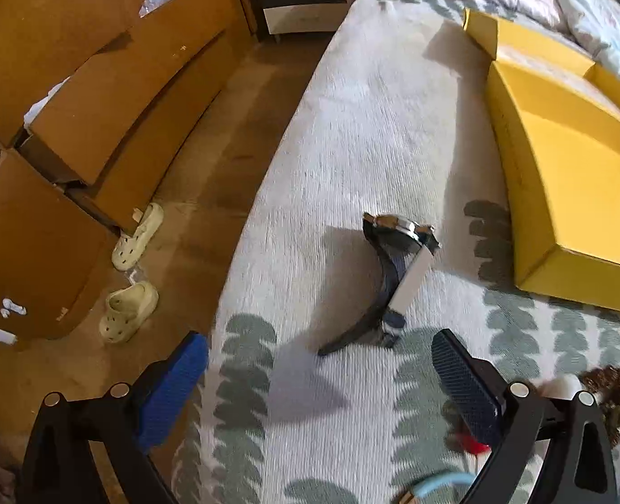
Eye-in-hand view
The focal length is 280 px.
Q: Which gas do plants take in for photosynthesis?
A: Carbon dioxide
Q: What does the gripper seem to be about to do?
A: Probably pick up the watch
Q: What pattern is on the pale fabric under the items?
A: Grey-green leafy shapes
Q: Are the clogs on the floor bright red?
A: No, they're pale yellow or cream
Q: i need the depth for the spot at pixel <458, 441>
Reply in plain English.
A: The spot at pixel <458, 441> sits 11.8 cm from the camera.
Q: Along the viewing direction, how far away is the dark wristwatch located at <391, 276>? Reply in plain English.
A: The dark wristwatch located at <391, 276> sits 15.2 cm from the camera.
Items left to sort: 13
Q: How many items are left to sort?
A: 13 items
Q: distance from camera to the spot at pixel <229, 150>? Reply in plain English.
A: The spot at pixel <229, 150> sits 87.5 cm from the camera.
